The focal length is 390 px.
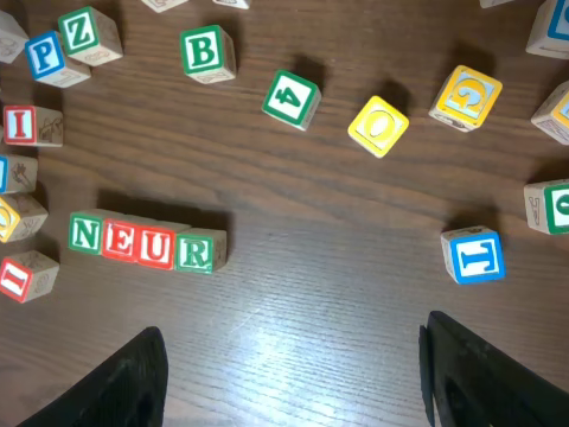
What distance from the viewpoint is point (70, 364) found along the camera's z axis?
35.3 cm

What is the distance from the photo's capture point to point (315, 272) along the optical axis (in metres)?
0.30

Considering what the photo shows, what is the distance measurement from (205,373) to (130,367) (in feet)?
0.90

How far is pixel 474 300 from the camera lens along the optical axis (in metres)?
0.28

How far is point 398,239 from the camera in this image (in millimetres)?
283

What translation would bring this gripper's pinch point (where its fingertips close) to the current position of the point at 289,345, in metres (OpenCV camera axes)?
(0.005, 0.071, 0.213)

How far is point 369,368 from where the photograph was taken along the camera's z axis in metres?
0.30

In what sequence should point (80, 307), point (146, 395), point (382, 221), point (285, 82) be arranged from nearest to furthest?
point (146, 395), point (285, 82), point (382, 221), point (80, 307)

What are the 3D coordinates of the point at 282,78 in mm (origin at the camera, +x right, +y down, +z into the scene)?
(-1, -90, 258)

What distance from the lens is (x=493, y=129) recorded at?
26.2 centimetres

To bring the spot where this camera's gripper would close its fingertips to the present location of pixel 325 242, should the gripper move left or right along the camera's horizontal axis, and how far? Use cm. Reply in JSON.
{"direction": "right", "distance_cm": 3.1}

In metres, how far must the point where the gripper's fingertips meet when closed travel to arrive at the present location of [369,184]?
0.21

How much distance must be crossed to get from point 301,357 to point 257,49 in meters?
0.24

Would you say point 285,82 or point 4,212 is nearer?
point 285,82

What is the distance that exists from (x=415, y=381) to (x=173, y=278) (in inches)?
8.19

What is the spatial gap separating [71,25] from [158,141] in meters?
0.10

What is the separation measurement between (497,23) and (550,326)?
0.696 ft

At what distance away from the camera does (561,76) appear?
0.25 metres

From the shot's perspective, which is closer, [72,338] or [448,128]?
[448,128]

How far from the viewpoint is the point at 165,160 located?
1.026ft

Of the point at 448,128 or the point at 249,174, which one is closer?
the point at 448,128

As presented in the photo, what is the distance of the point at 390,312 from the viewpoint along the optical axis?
0.949ft

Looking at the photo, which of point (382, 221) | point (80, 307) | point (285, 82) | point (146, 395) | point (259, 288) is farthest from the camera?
point (80, 307)

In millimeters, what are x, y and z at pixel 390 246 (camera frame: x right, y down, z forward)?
(78, 24, 284)

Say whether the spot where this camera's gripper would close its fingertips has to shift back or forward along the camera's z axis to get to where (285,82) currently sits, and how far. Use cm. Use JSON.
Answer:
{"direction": "forward", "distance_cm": 16.3}

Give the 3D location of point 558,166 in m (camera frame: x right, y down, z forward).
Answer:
(0.185, -0.032, 0.256)

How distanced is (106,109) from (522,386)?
338 mm
